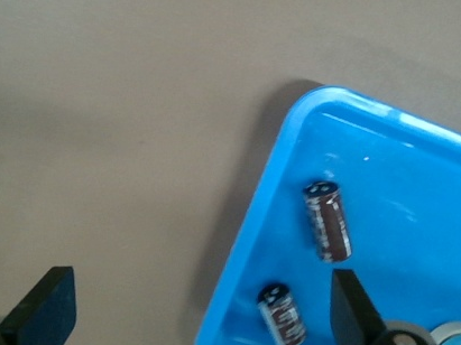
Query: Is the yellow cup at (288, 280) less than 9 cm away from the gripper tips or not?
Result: I'd need a view that shows the yellow cup, and this one doesn't.
